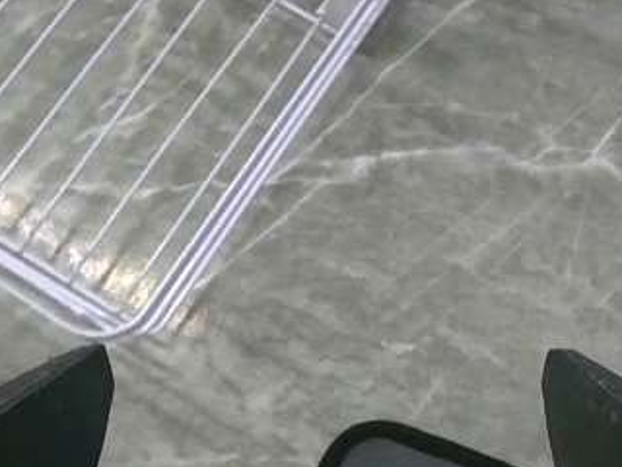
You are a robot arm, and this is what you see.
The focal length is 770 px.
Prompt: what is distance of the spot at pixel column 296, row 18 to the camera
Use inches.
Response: About 18 inches.

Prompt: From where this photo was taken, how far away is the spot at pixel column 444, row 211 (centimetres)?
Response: About 42 centimetres.

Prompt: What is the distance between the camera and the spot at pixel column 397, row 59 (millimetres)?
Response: About 450 millimetres.

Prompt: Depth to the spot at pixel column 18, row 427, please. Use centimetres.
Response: About 11 centimetres.

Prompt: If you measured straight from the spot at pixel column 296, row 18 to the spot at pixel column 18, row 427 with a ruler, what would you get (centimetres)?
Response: About 38 centimetres.

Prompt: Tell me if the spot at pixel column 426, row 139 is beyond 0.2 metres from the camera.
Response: Yes.

